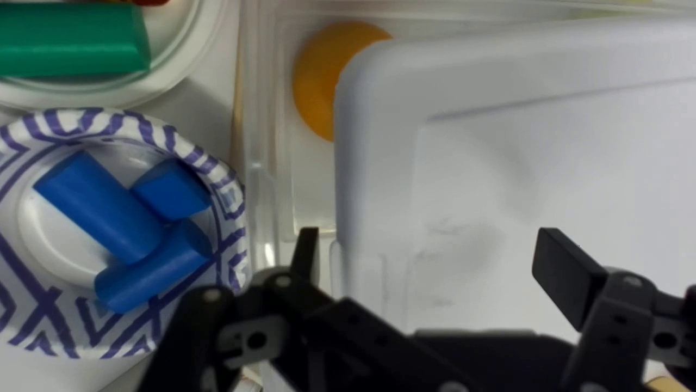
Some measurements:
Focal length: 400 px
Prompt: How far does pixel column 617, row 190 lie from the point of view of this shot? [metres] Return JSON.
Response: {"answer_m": 0.185}

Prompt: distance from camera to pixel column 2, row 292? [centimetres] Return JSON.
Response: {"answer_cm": 20.7}

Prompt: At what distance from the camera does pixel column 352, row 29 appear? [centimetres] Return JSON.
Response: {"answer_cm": 21.8}

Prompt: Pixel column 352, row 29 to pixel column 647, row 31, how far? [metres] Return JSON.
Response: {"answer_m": 0.133}

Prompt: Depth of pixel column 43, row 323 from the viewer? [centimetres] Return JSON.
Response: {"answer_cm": 21.8}

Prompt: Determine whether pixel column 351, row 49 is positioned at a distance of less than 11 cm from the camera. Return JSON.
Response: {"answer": false}

